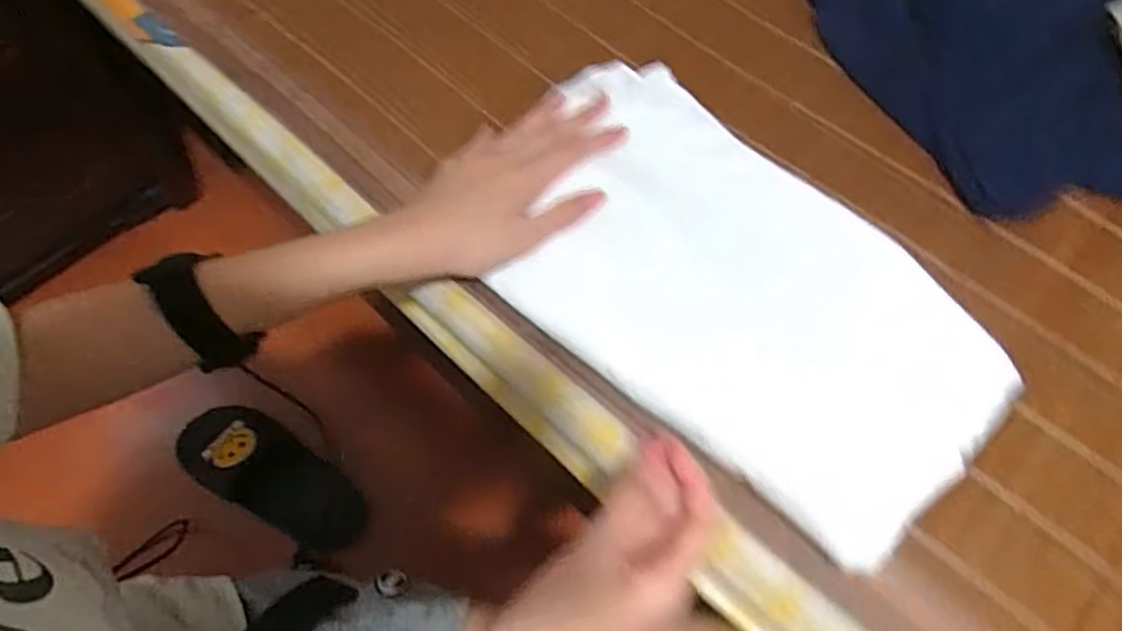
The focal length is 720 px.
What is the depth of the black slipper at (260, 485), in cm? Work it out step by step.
Edges: (188, 421), (362, 537)
Physical size across the view ≈ 23.8 cm
Size in pixels = sqrt((362 - 188)^2 + (537 - 421)^2) = 209 px
Distance from the camera = focal length * physical size / size in pixels = 720 * 23.8 / 209 = 82.0 cm
